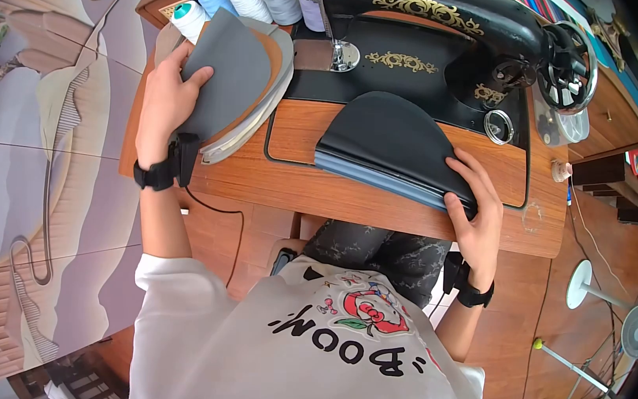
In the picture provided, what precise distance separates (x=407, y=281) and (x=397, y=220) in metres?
0.255

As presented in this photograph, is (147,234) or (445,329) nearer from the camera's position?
(147,234)

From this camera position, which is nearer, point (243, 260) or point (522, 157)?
point (522, 157)

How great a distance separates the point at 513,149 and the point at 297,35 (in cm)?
41.0

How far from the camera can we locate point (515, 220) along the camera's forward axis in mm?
285

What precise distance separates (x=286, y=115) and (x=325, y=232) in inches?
11.24

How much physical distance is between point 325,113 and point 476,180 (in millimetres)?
229

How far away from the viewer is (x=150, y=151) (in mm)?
208

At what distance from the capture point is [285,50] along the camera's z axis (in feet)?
1.020

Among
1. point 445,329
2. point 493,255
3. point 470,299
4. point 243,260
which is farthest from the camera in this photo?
point 243,260

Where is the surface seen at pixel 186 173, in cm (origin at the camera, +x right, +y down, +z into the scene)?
(-17.2, -3.5, 28.1)

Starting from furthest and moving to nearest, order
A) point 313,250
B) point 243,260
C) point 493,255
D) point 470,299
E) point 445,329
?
point 243,260
point 313,250
point 445,329
point 470,299
point 493,255

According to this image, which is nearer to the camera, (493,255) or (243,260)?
(493,255)

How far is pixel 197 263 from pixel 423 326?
1.283 feet

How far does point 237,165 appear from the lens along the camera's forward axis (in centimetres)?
35.3

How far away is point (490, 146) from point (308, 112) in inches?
11.34

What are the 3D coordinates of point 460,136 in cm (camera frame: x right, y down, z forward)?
(21.0, -9.3, 30.5)

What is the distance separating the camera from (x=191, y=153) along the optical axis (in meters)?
0.275

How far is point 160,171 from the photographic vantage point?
0.727ft

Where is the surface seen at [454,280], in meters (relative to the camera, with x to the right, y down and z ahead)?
(0.207, 0.120, 0.311)

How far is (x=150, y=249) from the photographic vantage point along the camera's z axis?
262mm

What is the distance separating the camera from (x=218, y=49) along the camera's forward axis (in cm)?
24.8

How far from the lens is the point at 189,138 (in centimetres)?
26.1
